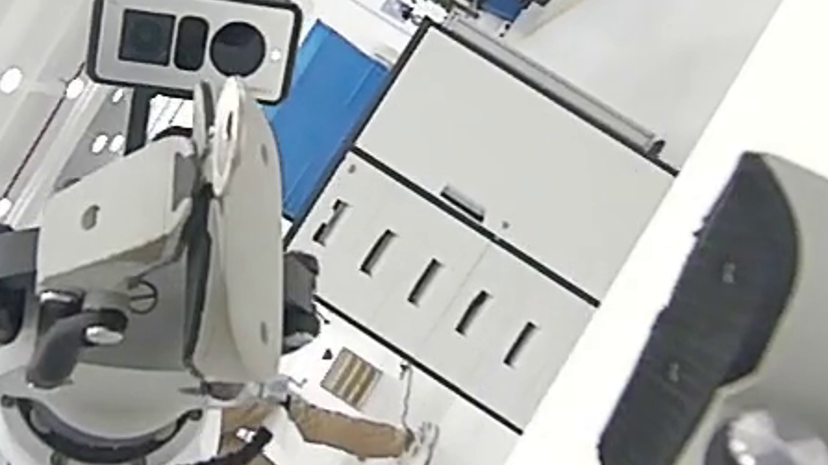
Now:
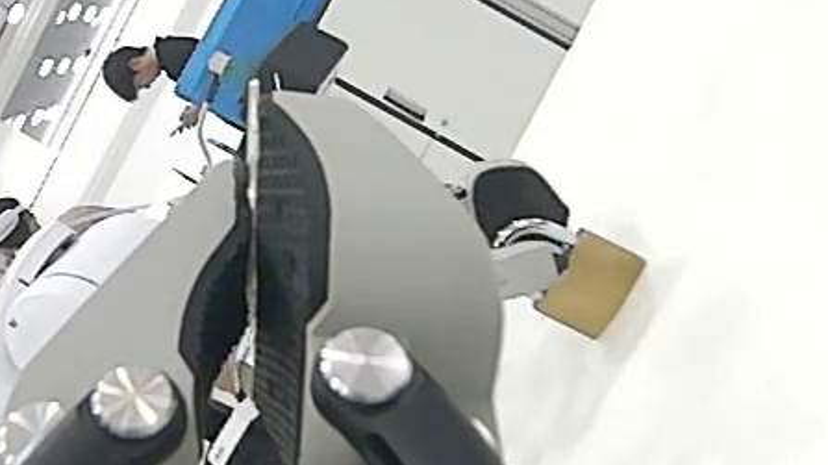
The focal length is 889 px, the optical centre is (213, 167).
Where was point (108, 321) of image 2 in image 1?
moved
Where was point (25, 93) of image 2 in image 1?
[76, 167]
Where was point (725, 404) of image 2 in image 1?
out of view
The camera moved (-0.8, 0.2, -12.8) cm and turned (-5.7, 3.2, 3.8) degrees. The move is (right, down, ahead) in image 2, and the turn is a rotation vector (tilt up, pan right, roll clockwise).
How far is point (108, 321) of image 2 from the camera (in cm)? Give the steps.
Match in image 1: it moved, so can't triangulate
Depth by eye: about 10.0 cm
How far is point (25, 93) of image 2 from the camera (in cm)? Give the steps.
Match in image 1: (76, 167)
Lens distortion: small
Corrected for the turn = (76, 167) rotated by (5.7, -3.2, -3.8) degrees = (21, 89)
Shift in x = 21 - 25 = -4 px, too small to triangulate
Depth by eye: about 648.6 cm
